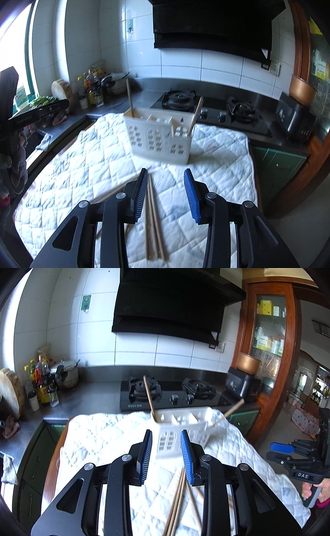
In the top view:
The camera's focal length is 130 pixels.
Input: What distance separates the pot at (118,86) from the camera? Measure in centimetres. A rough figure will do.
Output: That's 94 centimetres.
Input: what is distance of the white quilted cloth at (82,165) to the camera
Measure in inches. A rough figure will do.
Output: Looks like 15 inches.
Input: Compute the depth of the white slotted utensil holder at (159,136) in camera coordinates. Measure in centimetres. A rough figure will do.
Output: Somewhere near 33 centimetres.
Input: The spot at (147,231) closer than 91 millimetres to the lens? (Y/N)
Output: N
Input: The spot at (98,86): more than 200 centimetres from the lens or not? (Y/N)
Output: N
